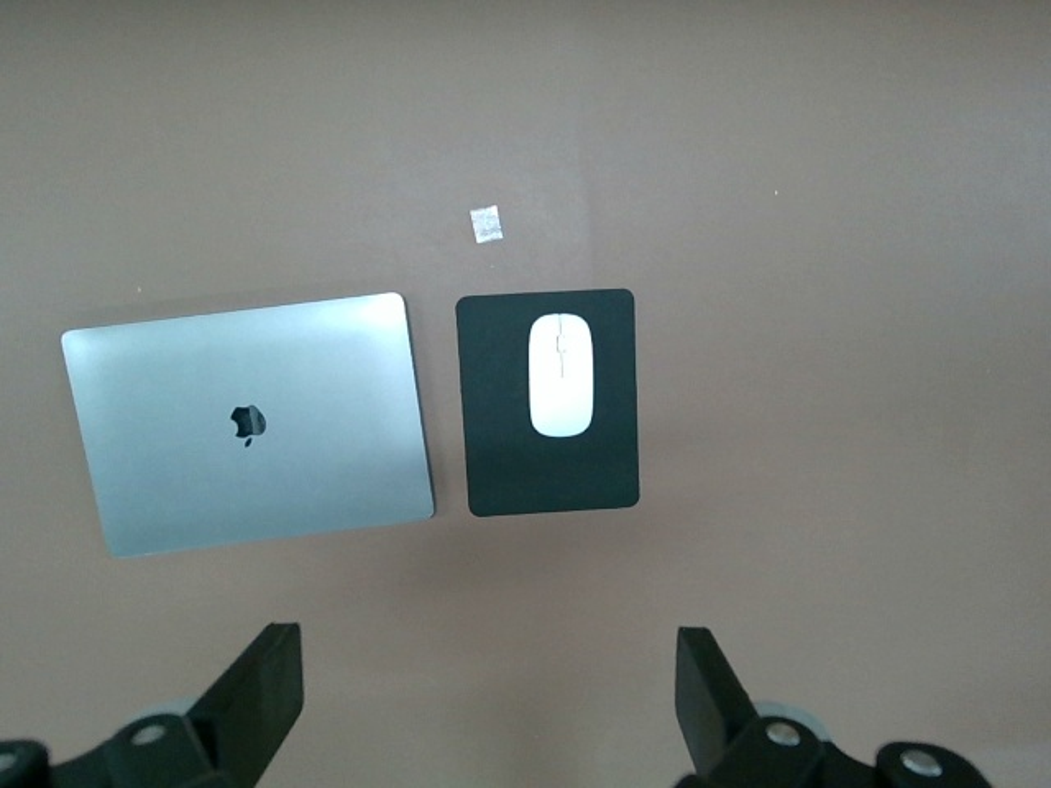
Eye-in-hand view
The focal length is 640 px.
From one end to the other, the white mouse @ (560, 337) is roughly 11.4 centimeters.
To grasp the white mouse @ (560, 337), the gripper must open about 5.8 centimeters.
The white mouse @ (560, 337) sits 58.4 centimeters from the camera.
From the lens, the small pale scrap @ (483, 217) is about 56.7 centimeters away.
